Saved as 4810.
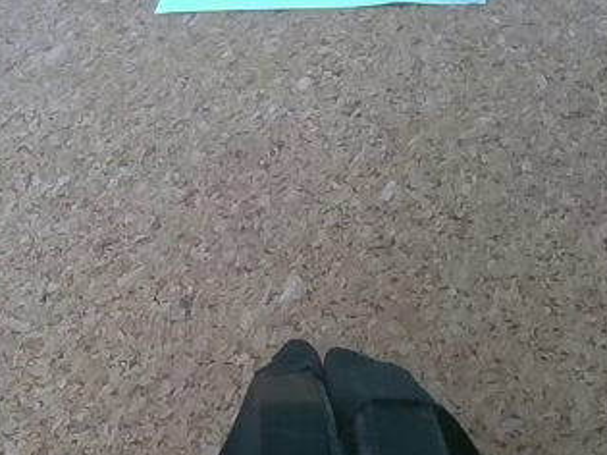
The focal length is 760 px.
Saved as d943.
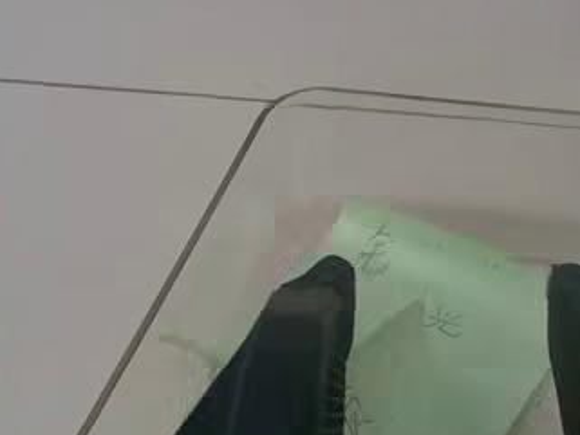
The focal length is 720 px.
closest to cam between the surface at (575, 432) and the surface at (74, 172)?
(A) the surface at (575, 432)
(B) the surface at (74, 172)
(A) the surface at (575, 432)

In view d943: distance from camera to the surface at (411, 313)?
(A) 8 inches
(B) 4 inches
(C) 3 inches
(A) 8 inches

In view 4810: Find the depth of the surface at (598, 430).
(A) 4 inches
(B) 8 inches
(A) 4 inches

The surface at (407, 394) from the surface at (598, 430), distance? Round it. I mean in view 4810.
1 inch

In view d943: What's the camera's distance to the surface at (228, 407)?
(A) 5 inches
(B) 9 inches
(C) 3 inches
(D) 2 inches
(C) 3 inches

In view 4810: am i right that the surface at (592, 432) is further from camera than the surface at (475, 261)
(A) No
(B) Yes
(A) No

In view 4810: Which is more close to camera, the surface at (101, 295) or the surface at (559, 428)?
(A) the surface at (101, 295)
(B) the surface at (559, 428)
(B) the surface at (559, 428)

